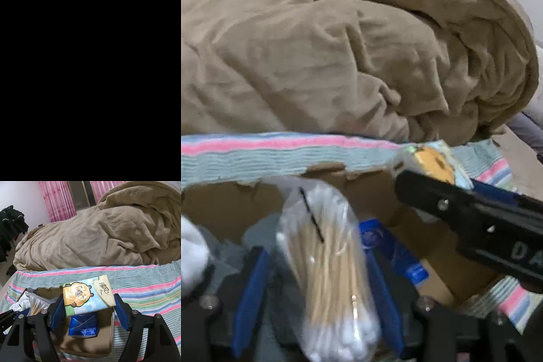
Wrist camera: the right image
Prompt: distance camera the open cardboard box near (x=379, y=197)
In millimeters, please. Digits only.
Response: 212

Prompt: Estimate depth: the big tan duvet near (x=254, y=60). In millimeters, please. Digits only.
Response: 254

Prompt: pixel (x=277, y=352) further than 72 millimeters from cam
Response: Yes.

